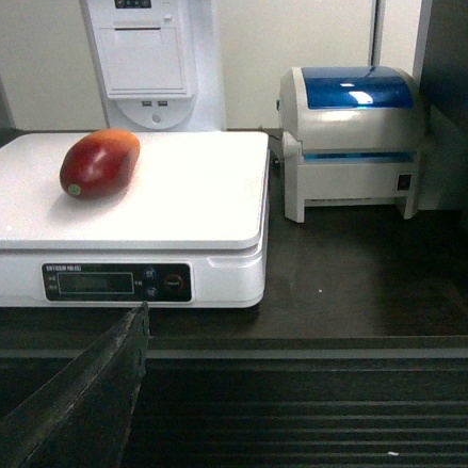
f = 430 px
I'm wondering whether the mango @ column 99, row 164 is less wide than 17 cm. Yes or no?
Yes
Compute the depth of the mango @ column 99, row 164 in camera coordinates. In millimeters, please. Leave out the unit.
398
